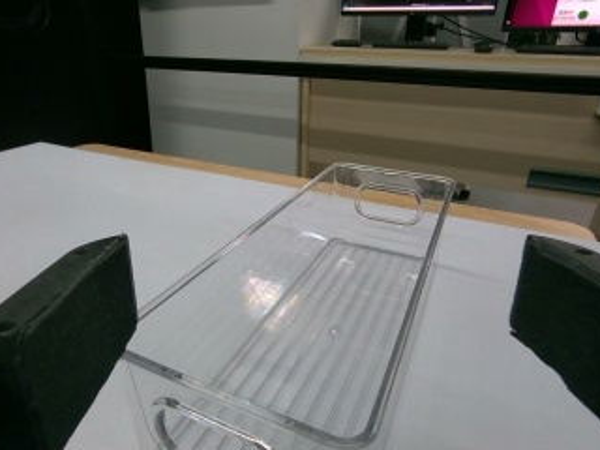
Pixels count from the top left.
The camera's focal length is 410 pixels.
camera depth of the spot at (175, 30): 1.60 m
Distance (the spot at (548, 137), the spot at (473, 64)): 0.32 m
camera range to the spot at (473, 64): 1.27 m
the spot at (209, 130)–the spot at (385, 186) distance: 1.53 m
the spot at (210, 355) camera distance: 0.21 m
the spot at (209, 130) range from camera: 1.74 m
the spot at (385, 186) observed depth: 0.33 m
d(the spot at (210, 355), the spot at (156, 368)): 0.08 m
